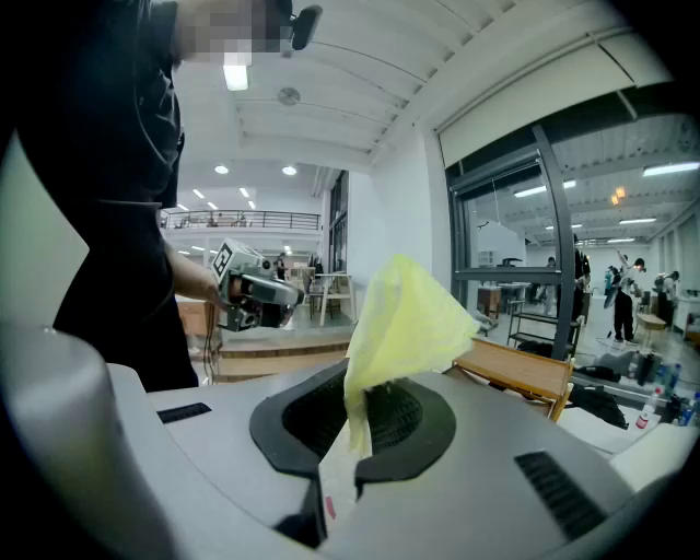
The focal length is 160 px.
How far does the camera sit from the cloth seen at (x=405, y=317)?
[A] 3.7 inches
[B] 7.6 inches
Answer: A
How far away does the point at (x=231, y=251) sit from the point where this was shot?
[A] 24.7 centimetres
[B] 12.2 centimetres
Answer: A
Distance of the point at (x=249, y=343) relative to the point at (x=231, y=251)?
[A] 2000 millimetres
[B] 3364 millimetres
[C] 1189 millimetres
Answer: A
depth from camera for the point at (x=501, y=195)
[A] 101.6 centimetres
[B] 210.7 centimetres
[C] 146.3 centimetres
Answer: A
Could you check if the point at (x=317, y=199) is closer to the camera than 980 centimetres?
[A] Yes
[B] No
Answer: A
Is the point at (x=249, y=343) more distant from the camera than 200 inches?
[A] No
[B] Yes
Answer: A
